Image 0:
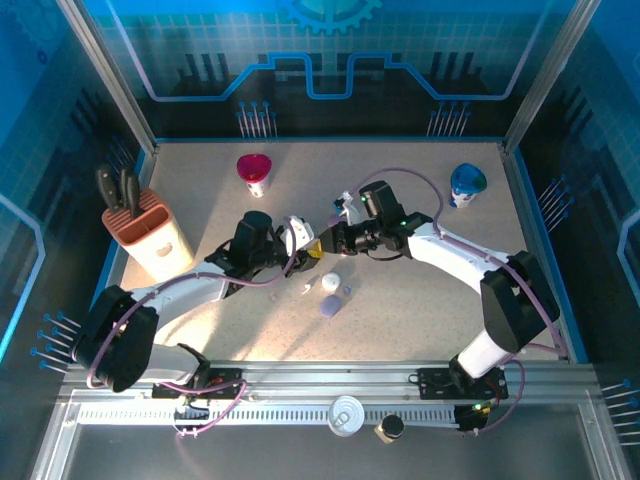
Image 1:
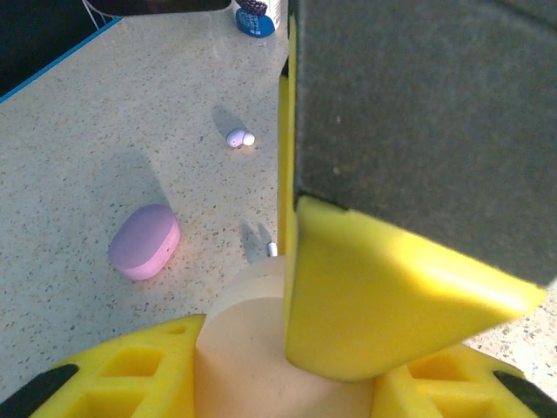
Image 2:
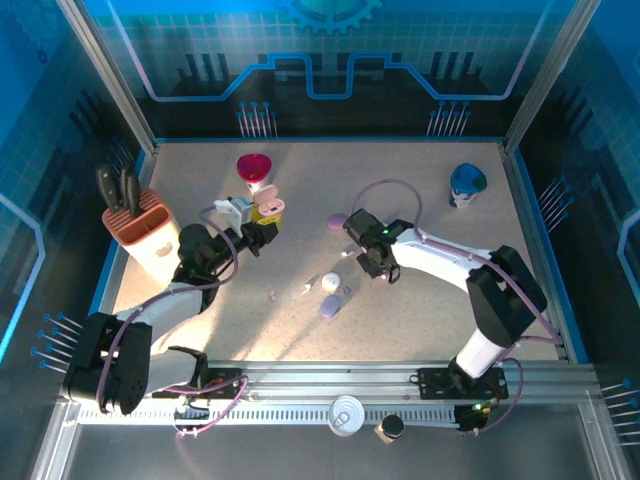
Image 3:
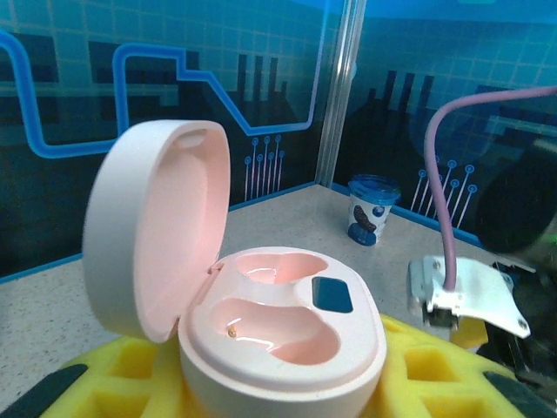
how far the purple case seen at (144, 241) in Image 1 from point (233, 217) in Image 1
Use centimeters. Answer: 7.4 cm
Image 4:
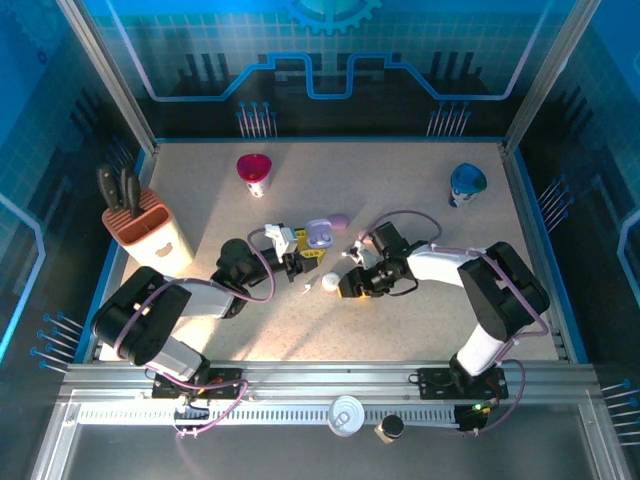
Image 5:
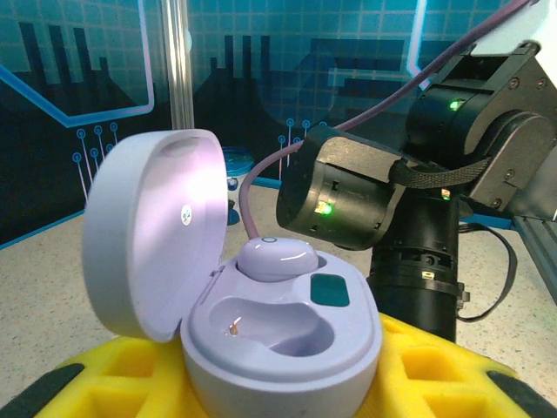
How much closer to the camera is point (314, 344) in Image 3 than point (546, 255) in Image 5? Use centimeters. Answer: 43.5 cm
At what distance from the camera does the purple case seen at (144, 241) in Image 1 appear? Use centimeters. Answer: 25.0 cm
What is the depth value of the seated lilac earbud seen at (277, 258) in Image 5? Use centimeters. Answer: 7.9 cm
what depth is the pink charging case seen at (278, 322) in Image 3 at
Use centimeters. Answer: 6.6 cm
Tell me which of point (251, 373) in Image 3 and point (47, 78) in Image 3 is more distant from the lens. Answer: Point (47, 78) in Image 3
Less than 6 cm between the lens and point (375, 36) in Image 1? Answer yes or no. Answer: Yes
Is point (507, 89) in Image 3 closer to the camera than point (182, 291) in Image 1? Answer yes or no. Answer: No
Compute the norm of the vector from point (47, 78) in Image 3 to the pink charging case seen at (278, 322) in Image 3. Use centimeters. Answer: 49.1 cm
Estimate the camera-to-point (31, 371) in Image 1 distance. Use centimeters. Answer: 22.5 cm
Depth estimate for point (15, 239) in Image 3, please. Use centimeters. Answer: 45.3 cm
